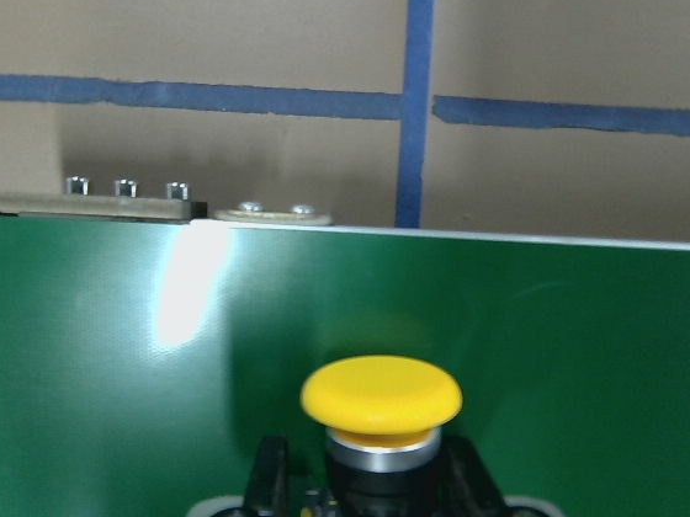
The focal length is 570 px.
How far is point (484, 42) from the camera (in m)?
0.221
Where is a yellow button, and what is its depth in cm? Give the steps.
Pixel: (370, 395)
Edge pixels: (301, 395), (461, 395)
Apparent size = 461 - 301 = 160 px
Actual size ~ 4.2 cm
Distance from the camera = focal length * actual size / apparent size = 570 * 4.2 / 160 = 15.0 cm
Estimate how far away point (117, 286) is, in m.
0.162
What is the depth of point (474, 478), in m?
0.132
